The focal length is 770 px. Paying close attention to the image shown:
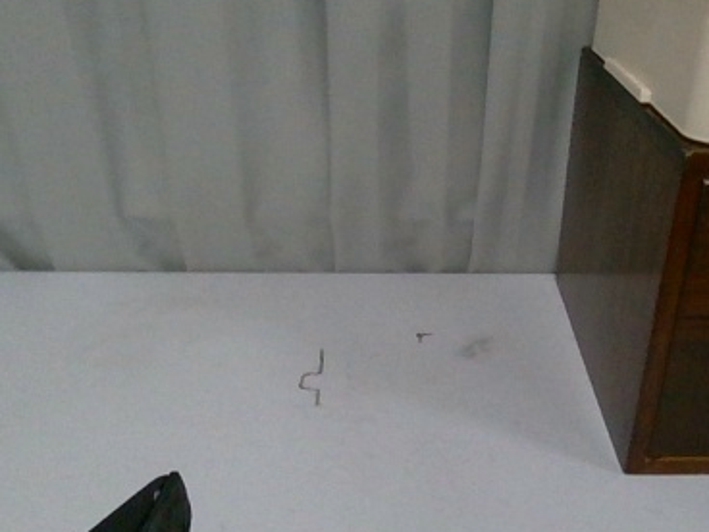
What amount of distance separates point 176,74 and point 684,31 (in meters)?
0.380

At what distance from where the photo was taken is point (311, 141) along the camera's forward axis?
25.24 inches

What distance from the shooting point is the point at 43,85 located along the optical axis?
625 millimetres

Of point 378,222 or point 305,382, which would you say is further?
point 378,222

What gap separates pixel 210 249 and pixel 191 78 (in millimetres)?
154

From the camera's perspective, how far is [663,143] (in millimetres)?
404

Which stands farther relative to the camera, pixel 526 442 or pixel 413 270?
pixel 413 270

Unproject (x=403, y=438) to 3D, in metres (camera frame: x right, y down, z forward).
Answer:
(0.033, 0.115, 0.506)

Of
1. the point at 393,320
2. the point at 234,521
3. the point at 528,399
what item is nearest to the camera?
the point at 234,521

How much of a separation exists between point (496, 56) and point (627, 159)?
0.163 m

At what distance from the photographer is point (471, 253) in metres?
0.688

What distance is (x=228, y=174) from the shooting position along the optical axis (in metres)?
0.656

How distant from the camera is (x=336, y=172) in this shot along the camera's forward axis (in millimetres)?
651

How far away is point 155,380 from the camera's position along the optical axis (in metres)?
0.577

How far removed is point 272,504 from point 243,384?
132 millimetres

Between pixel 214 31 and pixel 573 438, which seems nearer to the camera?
pixel 573 438

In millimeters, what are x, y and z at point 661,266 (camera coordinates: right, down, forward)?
(166, 0, 404)

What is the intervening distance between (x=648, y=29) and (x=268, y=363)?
352mm

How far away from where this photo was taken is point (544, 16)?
57.5 cm

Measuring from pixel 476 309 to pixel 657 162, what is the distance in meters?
0.280

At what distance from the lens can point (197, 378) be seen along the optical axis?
0.579 meters

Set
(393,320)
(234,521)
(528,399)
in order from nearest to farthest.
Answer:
(234,521) < (528,399) < (393,320)

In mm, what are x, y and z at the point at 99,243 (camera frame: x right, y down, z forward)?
(-224, -18, 701)
